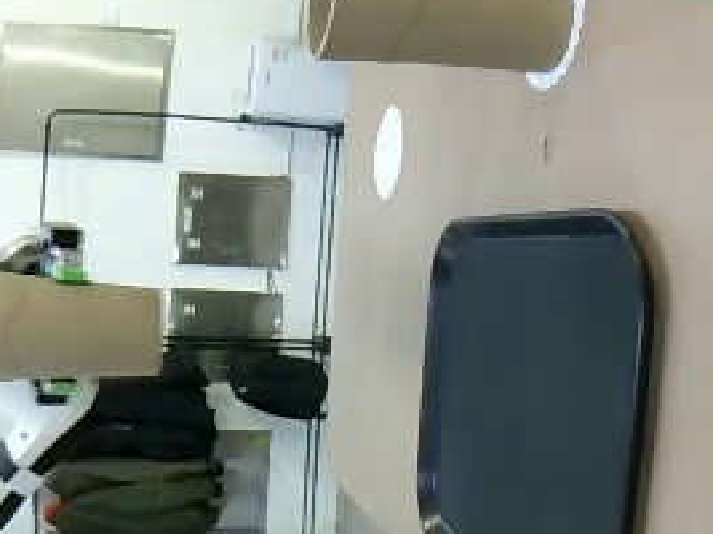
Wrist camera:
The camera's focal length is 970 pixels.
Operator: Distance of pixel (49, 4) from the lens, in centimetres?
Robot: 423.9
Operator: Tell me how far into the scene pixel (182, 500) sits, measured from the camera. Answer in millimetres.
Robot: 4081
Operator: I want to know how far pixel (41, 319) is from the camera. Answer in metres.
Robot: 0.686
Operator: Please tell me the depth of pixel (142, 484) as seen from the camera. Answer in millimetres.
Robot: 4035
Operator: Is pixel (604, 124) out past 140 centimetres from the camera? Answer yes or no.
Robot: no
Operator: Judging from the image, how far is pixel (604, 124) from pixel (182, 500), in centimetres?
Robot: 379.4
